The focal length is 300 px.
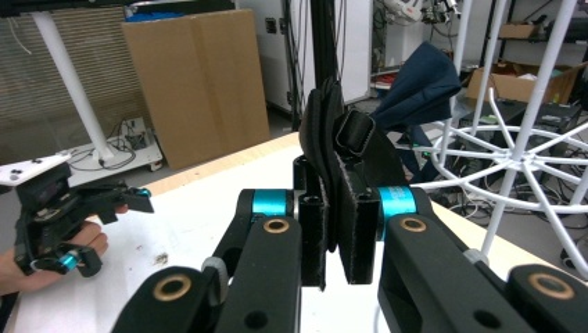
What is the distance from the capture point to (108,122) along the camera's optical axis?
7.820ft

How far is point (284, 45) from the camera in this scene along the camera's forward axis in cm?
222.5

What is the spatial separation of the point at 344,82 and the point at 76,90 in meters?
1.95

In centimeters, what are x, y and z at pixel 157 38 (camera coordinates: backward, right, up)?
(-171.8, -78.4, 73.2)

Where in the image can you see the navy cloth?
[418, 85]

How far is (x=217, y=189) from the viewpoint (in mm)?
571

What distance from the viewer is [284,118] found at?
2691 millimetres

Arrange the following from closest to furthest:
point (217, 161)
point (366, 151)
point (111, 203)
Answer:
point (366, 151) < point (111, 203) < point (217, 161)

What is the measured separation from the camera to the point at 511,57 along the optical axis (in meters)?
2.66

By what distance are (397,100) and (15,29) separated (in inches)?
110.58

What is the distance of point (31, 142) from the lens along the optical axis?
2282mm

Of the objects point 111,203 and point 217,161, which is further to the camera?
point 217,161

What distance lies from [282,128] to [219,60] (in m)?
0.78

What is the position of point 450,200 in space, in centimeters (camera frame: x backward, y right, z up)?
(-142.3, 73.9, -16.5)

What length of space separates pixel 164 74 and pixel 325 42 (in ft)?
3.37

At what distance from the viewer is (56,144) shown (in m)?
2.36

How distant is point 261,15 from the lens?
230.8cm

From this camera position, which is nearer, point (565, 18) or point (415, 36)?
point (565, 18)
